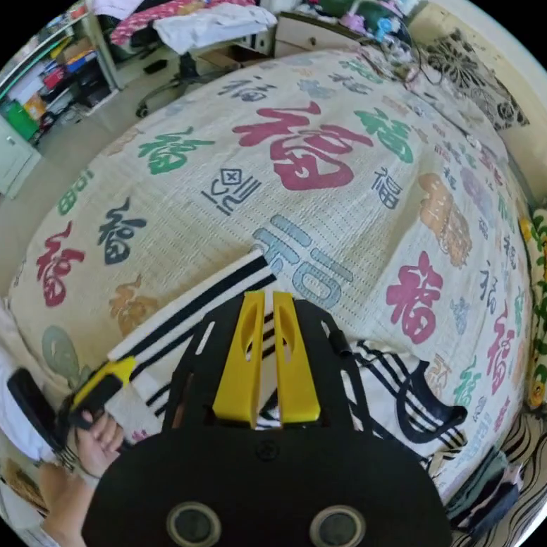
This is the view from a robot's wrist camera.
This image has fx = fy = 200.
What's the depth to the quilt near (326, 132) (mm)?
About 275 mm.
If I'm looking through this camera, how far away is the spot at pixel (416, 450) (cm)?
About 17.8 cm.
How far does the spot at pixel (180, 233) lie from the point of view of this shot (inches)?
About 8.2 in.
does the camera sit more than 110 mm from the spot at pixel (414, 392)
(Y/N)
Y.
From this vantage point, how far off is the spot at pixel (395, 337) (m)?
About 0.216 m.
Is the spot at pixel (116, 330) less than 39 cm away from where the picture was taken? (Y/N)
Y.
